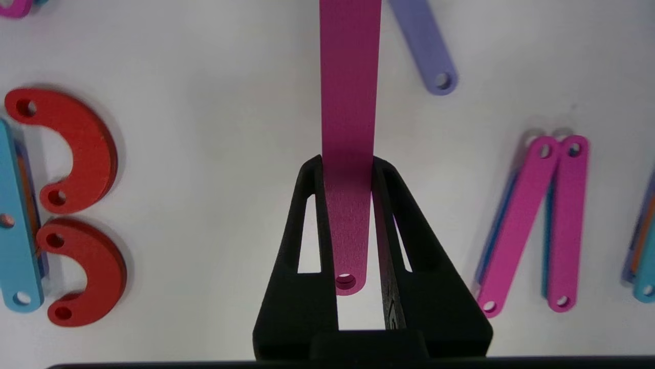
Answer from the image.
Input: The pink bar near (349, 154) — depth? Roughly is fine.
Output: 5 inches.
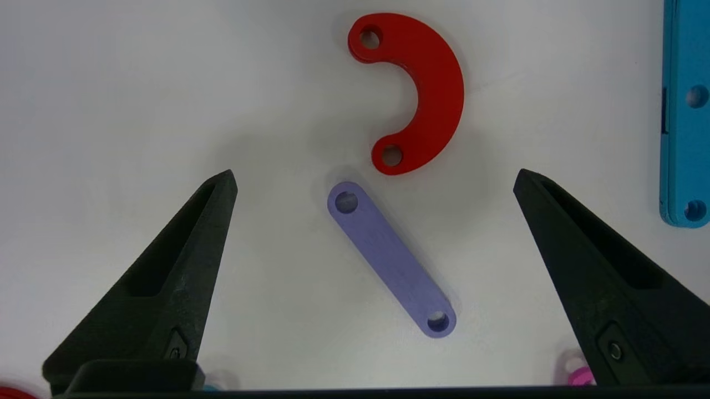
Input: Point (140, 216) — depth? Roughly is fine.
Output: 7 inches.
